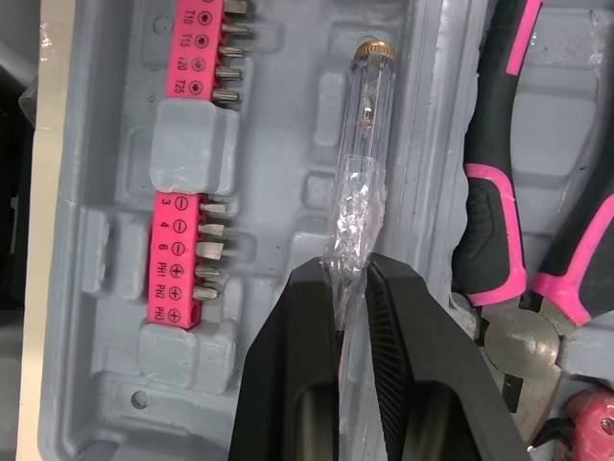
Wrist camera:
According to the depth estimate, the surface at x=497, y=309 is 119 mm from the camera.
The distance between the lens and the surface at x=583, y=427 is 116 mm.
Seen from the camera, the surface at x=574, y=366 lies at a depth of 119 mm.
